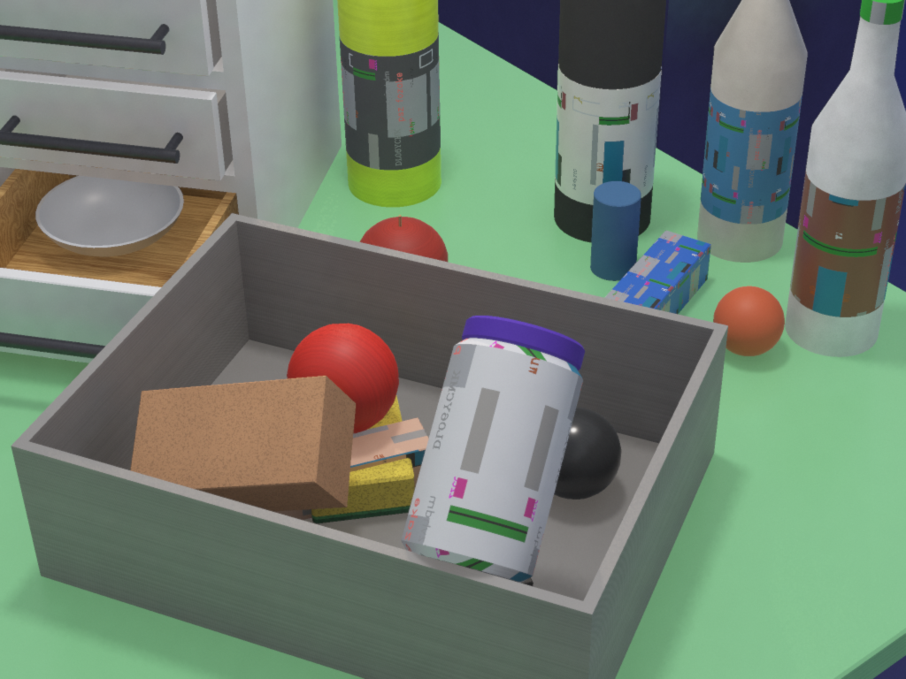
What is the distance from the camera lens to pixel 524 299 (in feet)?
4.02

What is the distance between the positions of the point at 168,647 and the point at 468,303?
0.34 m

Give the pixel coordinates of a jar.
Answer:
(495, 447)

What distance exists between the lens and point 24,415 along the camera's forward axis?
1295 mm

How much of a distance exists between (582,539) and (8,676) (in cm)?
40.1

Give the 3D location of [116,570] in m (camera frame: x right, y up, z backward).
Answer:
(-0.227, -0.156, -1.117)

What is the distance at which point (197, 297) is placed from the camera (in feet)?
4.14

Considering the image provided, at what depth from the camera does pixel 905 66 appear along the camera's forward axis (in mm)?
3074

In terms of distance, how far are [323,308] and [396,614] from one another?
13.83 inches

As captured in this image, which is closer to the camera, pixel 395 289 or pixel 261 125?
pixel 395 289

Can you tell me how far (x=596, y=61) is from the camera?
4.492 feet

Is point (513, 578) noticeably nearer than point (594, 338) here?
Yes

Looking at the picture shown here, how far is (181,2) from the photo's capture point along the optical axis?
1.26 meters

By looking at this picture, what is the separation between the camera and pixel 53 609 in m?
1.13

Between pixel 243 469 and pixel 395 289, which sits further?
pixel 395 289

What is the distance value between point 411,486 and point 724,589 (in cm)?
23.0

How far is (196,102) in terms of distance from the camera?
1.31m

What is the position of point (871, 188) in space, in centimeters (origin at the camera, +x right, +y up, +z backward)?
(31.5, 11.3, -124.5)

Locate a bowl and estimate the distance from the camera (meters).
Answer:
[108,215], 1.480 meters
